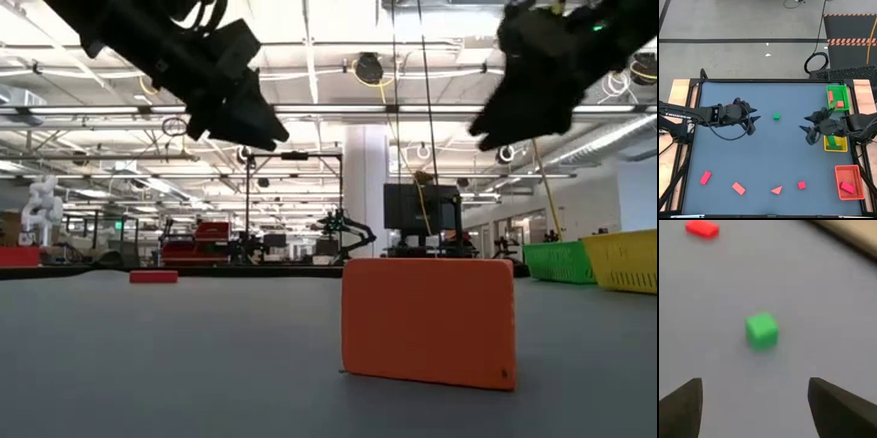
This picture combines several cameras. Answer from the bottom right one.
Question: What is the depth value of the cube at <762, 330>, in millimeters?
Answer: ~291 mm

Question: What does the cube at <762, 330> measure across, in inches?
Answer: ~1.6 in

